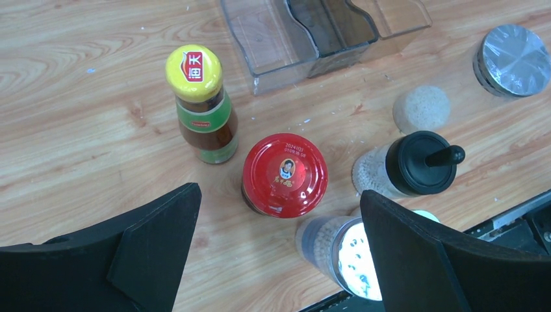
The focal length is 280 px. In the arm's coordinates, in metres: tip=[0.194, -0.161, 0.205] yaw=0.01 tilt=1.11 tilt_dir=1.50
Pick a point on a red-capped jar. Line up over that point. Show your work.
Red-capped jar: at (285, 170)
Spot straight below the gripper: (267, 202)
Error right in the image ≈ 0.013 m
Error up in the image ≈ 0.025 m
Image right, in the arm's axes = (cos(yaw), sin(yaw)) = (cos(0.01), sin(0.01)) = (1.000, 0.010)
Image up, in the arm's axes = (-sin(yaw), cos(yaw)) = (-0.010, 1.000)
Move = error right × image right + error up × image up = 0.013 × (1.000, 0.010) + 0.025 × (-0.010, 1.000) = (0.013, 0.025) m
New position = tip + move = (0.194, -0.161) + (0.013, 0.025) = (0.207, -0.136) m
Length of the move = √(0.013² + 0.025²) = 0.028 m
Already lined up (within 0.02 m)? 0.028 ≥ 0.02, so no
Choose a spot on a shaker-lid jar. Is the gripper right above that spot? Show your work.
Shaker-lid jar: at (344, 250)
Spot straight below the gripper: (267, 202)
Error right in the image ≈ 0.054 m
Error up in the image ≈ -0.033 m
Image right, in the arm's axes = (cos(yaw), sin(yaw)) = (cos(0.01), sin(0.01)) = (1.000, 0.010)
Image up, in the arm's axes = (-sin(yaw), cos(yaw)) = (-0.010, 1.000)
Move = error right × image right + error up × image up = 0.054 × (1.000, 0.010) + (-0.033) × (-0.010, 1.000) = (0.054, -0.032) m
New position = tip + move = (0.194, -0.161) + (0.054, -0.032) = (0.248, -0.193) m
Length of the move = √(0.054² + (-0.032)²) = 0.063 m
Lined up (within 0.02 m)? 0.063 ≥ 0.02, so no
